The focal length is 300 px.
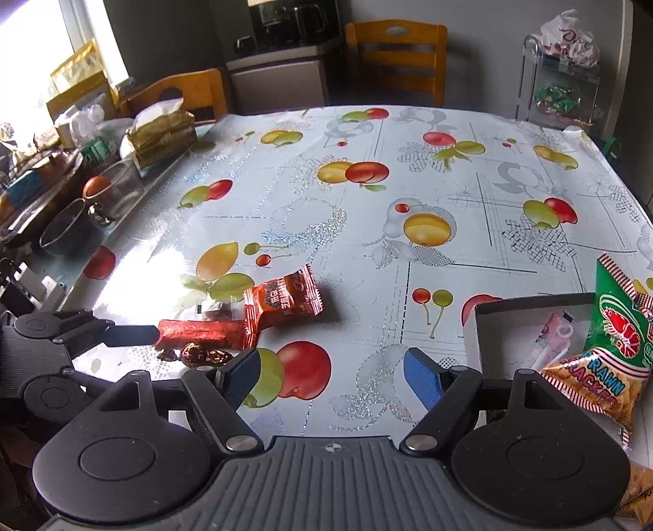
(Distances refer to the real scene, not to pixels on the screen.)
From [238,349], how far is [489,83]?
146.2 centimetres

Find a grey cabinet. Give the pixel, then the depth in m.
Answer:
(277,85), 0.994 m

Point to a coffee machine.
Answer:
(294, 18)

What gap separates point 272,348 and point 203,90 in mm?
687

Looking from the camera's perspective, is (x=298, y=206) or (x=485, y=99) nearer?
(x=298, y=206)

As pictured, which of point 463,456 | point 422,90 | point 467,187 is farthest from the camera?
point 422,90

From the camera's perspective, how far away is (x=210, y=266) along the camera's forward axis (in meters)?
0.331

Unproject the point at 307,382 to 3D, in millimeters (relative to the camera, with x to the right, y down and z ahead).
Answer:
(-21, 83, 236)

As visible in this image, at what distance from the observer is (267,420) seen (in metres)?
0.218

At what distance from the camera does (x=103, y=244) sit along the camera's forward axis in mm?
358

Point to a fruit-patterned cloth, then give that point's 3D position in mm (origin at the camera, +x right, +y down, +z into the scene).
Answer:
(367, 228), at (38, -56, 333)

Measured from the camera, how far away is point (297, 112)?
1.904ft

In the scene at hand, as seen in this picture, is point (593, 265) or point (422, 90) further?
point (422, 90)

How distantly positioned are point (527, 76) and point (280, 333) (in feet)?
4.595

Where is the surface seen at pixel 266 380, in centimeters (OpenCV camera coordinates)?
(-5.6, 8.5, 24.1)

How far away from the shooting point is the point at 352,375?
9.21 inches

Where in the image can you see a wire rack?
(561, 85)

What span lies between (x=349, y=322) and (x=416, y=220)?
14.7 centimetres

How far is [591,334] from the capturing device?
0.608ft

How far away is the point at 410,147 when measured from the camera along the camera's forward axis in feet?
1.421

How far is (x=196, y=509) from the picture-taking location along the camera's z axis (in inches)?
1.33
